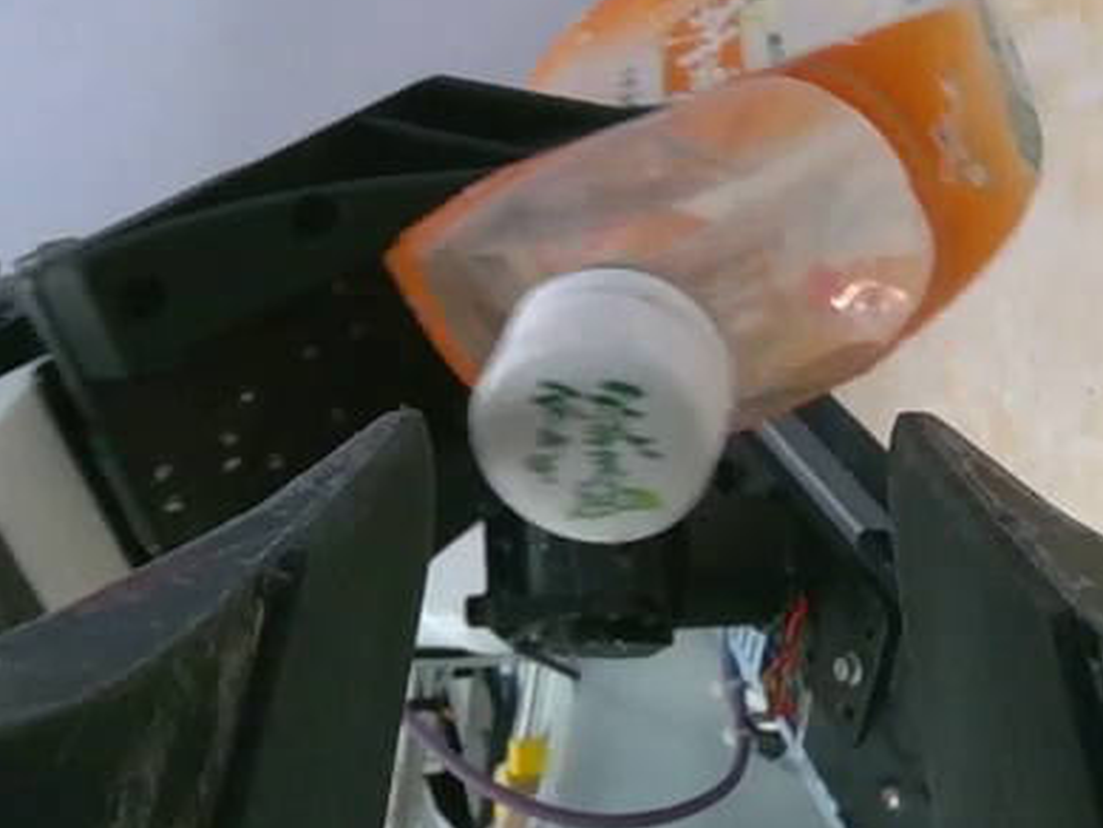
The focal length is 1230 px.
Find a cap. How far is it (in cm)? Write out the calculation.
Location: (608, 384)
Edge pixels: (544, 529), (667, 283)
Apparent size = sqrt((667 - 544)^2 + (529 - 283)^2) = 275 px
Actual size ≈ 3.4 cm
Distance = focal length * actual size / apparent size = 1230 * 3.4 / 275 = 15.2 cm
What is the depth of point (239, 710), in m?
0.079
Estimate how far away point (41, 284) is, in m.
0.202
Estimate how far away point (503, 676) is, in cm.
107.4
